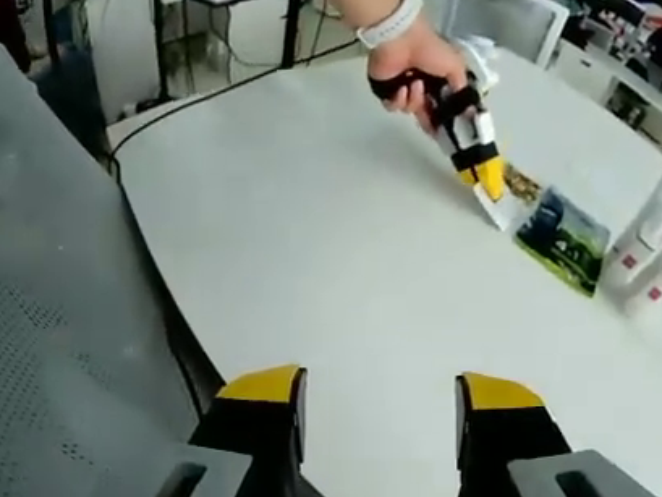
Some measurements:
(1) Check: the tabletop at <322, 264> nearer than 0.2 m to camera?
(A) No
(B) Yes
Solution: A
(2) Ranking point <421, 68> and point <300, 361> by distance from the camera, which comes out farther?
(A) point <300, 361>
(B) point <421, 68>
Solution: B
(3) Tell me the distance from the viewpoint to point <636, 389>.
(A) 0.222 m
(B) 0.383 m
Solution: A
